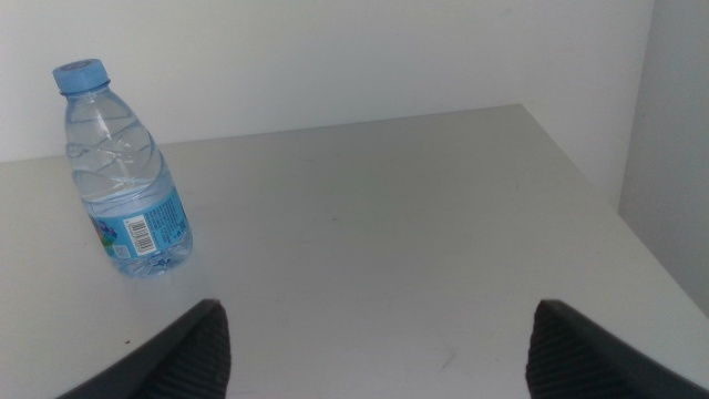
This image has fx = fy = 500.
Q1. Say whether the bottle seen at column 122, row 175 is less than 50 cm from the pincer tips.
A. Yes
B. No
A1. A

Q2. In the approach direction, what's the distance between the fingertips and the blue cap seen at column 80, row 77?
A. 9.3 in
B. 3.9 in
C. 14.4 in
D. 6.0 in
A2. A

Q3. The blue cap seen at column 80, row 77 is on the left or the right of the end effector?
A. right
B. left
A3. B

